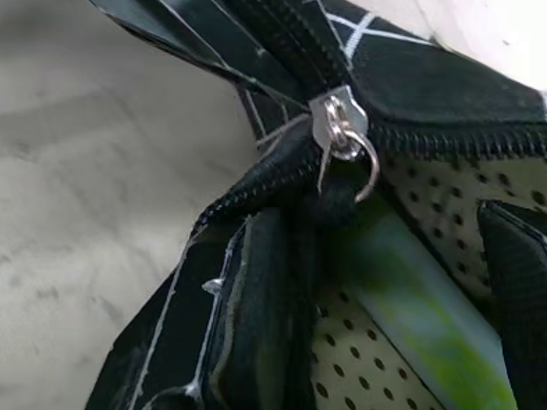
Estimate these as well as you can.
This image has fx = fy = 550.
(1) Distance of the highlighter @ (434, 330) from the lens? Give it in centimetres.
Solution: 14.0
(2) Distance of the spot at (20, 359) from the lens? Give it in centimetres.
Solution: 13.8
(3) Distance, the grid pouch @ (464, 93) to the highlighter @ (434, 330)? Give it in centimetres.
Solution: 7.1
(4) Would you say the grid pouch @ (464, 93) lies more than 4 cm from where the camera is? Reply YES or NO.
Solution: YES
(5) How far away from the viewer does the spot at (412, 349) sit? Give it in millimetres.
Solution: 143
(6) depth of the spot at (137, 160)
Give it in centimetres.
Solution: 16.9
